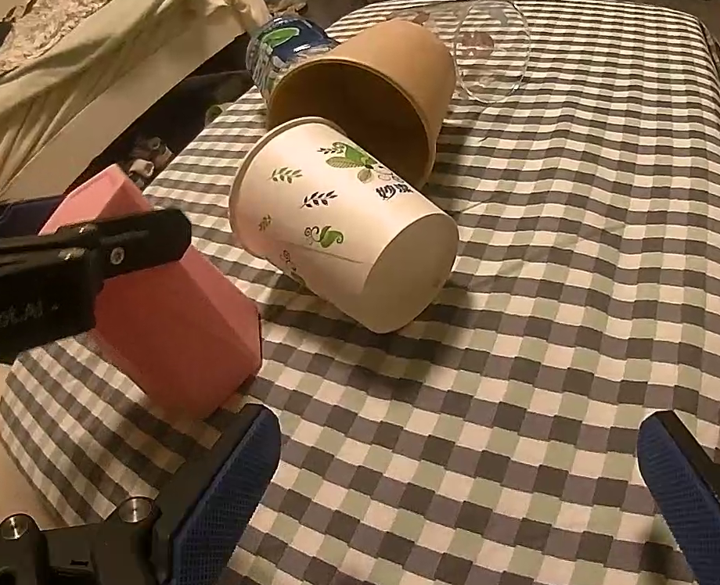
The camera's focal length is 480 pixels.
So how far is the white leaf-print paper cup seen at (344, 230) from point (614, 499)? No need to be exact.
roughly 12 cm
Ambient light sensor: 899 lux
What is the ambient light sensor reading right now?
899 lux
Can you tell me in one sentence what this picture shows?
Several cups and containers lie on a checked cloth, with a black gripper holding a pink object at the left and another gripper's blue-padded fingers in the foreground.
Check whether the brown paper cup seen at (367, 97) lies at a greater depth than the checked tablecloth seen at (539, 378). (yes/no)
Yes.
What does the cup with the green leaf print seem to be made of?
It seems to be made of paper.
